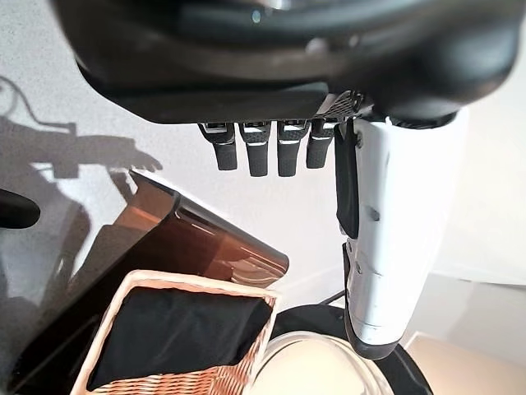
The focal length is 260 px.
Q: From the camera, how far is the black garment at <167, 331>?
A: I'd say 11.7 inches.
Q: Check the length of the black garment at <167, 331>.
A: Roughly 8.7 inches at its longest.
